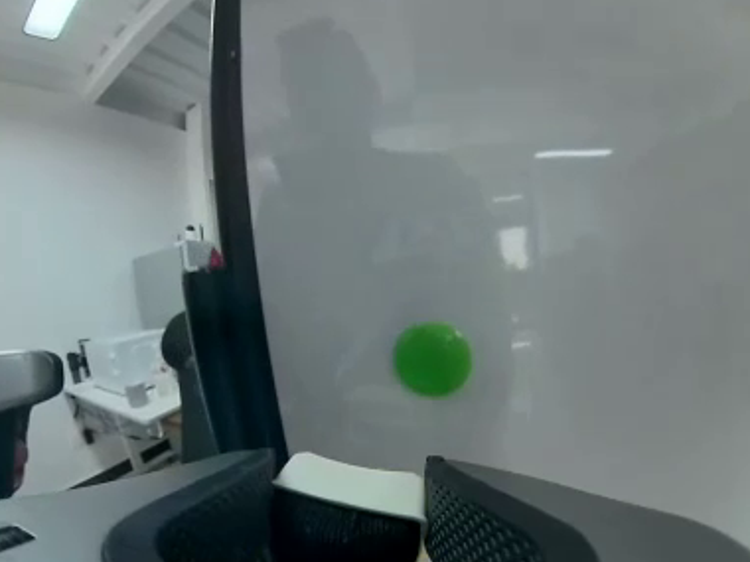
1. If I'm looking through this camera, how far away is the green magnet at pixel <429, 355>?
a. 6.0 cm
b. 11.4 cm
b
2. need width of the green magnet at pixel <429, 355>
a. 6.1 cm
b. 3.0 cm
b
